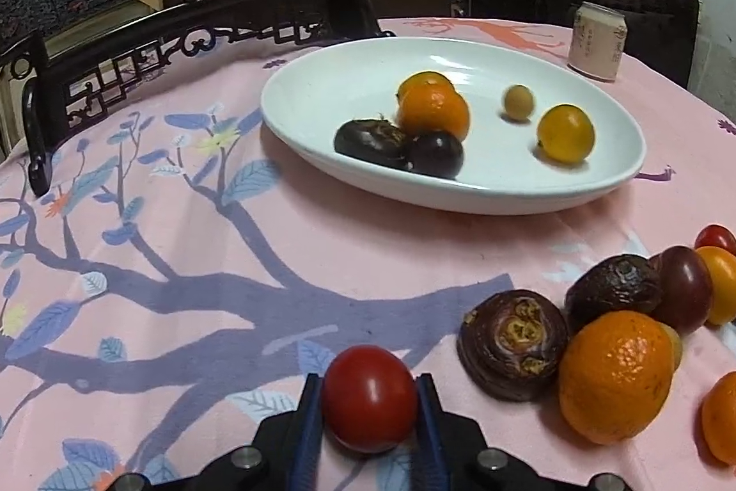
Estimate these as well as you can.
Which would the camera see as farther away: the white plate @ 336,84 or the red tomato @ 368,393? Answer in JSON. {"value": "white plate"}
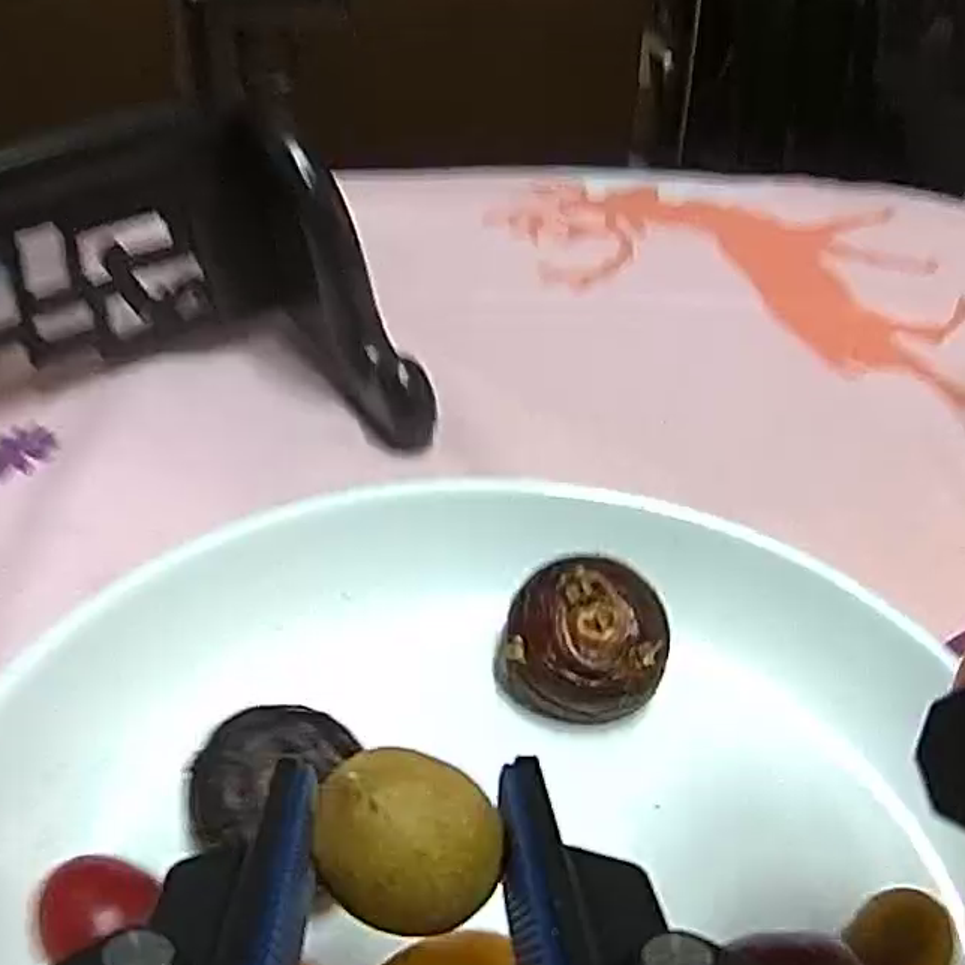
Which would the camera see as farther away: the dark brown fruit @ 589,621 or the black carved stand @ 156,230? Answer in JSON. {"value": "black carved stand"}
